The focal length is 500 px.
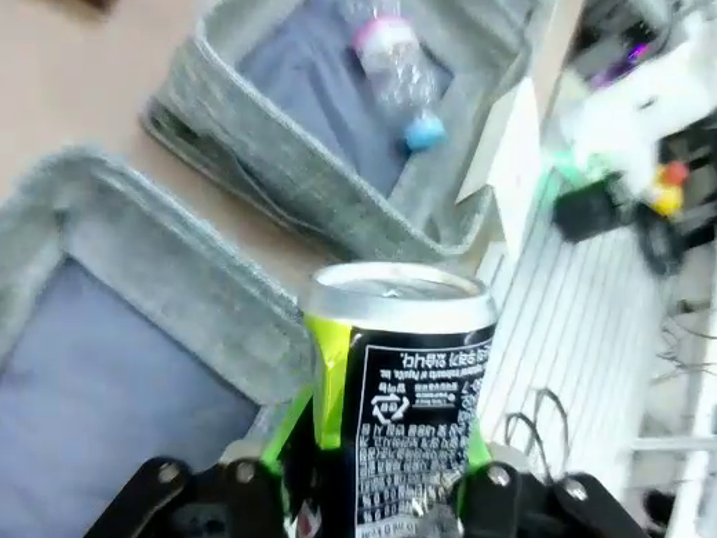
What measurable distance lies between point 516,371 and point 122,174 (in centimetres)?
53.8

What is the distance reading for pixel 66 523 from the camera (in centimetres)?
24.1

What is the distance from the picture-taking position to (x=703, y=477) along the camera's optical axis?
60.3 centimetres

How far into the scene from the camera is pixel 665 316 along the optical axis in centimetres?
84.6

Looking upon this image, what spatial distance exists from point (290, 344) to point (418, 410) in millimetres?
212

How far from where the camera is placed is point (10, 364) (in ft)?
0.809

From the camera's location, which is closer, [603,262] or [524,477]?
[524,477]

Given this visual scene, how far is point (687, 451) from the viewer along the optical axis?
62.5 cm

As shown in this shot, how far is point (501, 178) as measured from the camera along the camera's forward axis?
1.163 feet

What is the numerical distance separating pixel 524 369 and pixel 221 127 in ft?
1.644

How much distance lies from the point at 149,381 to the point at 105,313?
0.165 ft

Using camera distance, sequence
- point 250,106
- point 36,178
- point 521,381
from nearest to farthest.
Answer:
point 36,178 < point 250,106 < point 521,381

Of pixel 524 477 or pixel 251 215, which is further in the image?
pixel 251 215

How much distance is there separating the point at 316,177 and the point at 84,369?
18.2 cm

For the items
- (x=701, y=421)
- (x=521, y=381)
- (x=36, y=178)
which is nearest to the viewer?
(x=36, y=178)

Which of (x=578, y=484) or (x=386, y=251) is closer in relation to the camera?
(x=578, y=484)

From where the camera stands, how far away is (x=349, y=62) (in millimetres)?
415

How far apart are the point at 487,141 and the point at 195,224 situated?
10.28 inches

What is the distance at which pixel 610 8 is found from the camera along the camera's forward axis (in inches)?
63.93

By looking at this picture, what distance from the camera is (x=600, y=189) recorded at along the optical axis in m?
0.670

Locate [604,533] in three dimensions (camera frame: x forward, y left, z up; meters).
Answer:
(0.083, -0.050, -0.053)

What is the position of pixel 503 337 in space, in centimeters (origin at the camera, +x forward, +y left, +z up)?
(61.7, -18.6, -8.6)

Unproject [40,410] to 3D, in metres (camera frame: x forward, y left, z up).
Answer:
(0.251, 0.192, -0.083)
